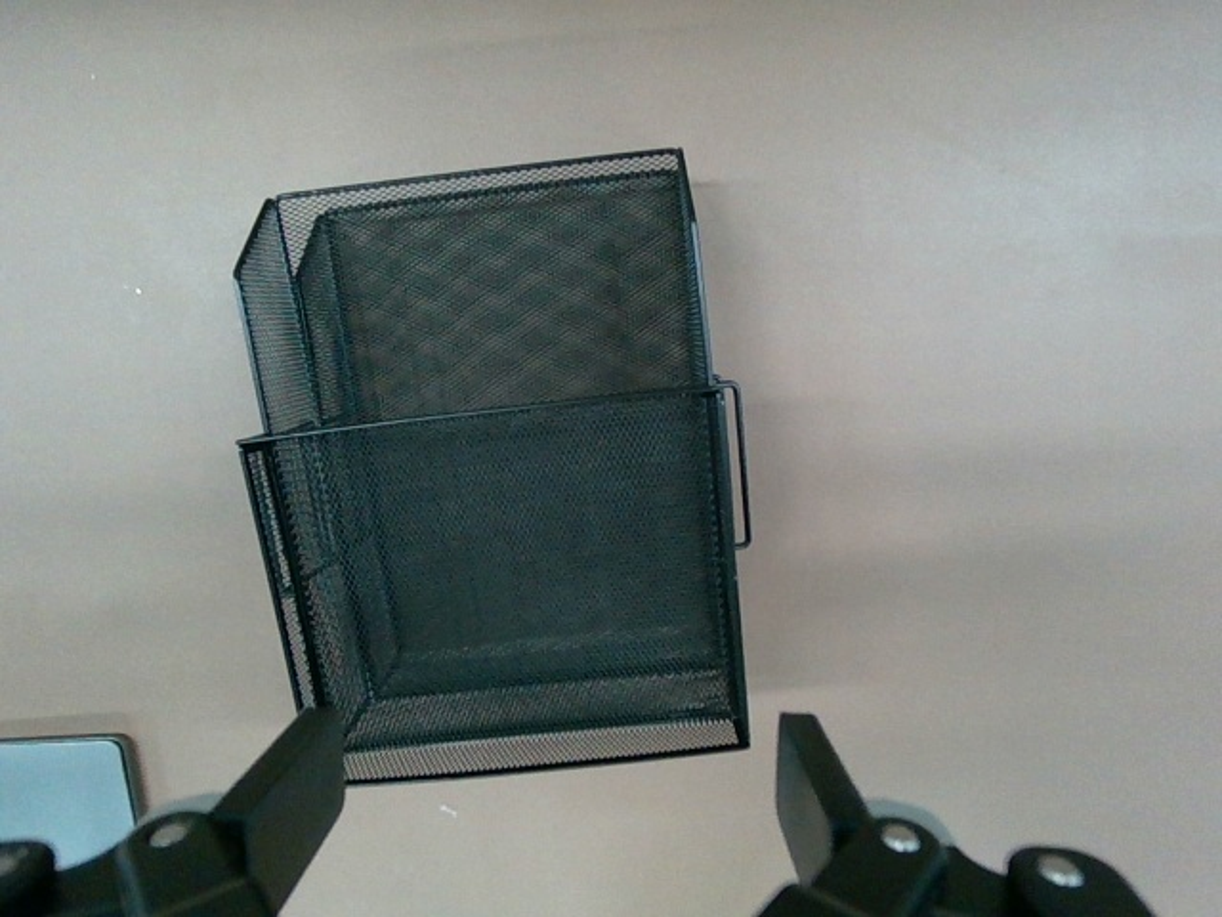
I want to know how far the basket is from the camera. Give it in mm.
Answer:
It's 522 millimetres away.
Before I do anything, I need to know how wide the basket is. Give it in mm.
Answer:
307 millimetres, roughly.
